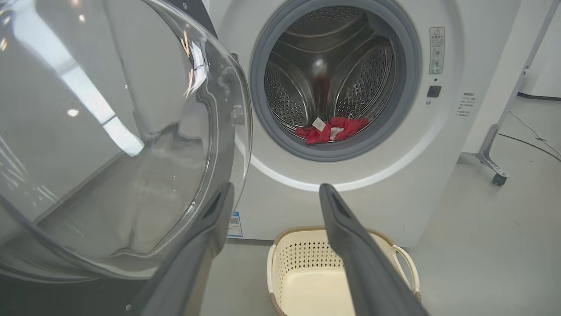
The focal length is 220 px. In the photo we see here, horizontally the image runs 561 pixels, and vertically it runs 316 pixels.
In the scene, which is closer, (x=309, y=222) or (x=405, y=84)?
(x=405, y=84)

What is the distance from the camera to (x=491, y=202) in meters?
0.803

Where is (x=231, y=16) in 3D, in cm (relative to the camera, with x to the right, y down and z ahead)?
(-8.2, -24.0, 36.5)

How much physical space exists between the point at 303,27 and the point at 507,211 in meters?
0.979

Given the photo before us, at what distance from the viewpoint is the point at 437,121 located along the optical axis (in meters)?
0.424

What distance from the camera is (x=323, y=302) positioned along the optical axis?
1.604ft

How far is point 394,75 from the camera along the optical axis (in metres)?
0.425

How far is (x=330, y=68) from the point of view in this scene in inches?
26.75

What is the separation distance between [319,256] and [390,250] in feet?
0.562

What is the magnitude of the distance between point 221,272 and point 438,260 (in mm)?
592

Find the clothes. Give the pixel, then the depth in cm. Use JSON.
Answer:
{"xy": [333, 129], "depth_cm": 54.0}

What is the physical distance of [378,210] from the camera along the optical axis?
1.763 ft

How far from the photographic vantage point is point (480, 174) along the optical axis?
97.5cm

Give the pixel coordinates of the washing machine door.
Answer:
(109, 131)

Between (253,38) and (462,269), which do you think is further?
(462,269)

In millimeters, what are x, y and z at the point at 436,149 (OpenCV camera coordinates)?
(329, -12, 442)

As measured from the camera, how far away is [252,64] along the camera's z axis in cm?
41.4

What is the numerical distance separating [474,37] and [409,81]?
11.5 centimetres
